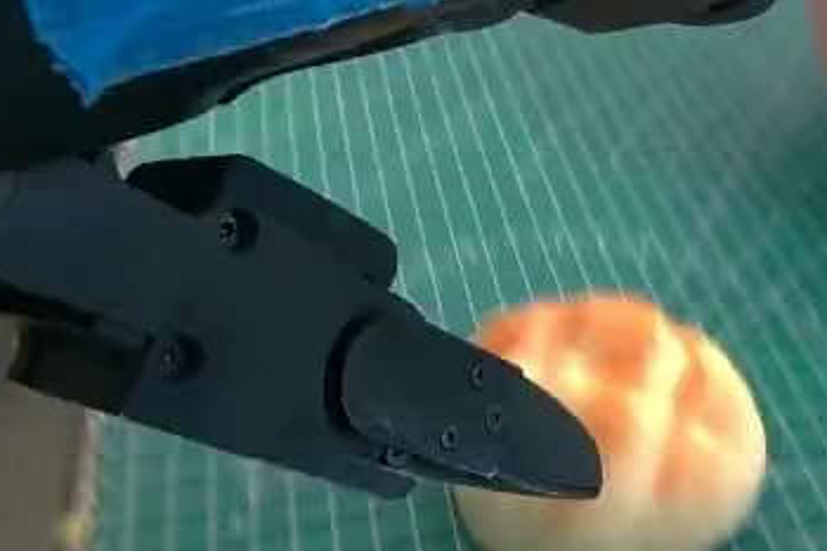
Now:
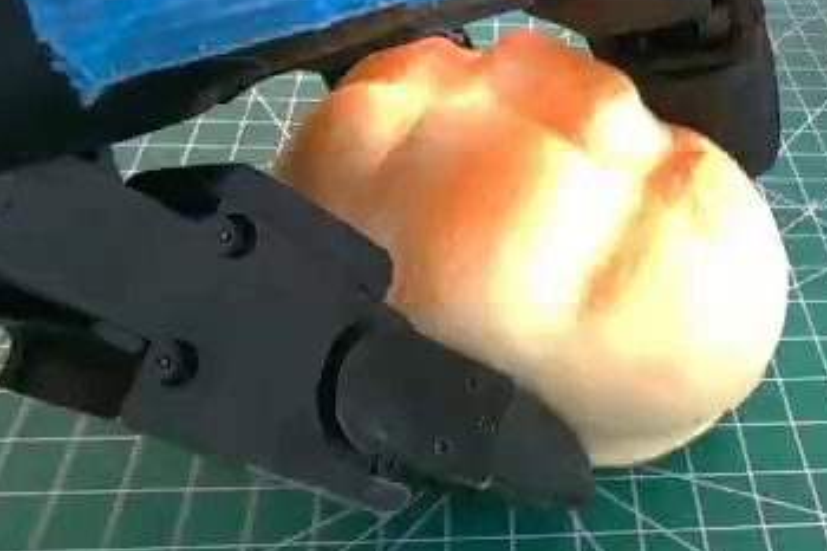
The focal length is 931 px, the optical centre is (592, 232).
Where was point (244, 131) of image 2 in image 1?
hidden
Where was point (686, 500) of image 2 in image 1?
hidden
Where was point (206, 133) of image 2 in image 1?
hidden
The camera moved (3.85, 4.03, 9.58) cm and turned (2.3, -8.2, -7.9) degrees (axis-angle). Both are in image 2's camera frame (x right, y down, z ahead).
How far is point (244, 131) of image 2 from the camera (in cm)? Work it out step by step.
Match in image 1: hidden, so can't triangulate
Estimated depth ≈ 20.7 cm
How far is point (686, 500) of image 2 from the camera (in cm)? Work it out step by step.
Match in image 1: hidden, so can't triangulate
Estimated depth ≈ 14.3 cm
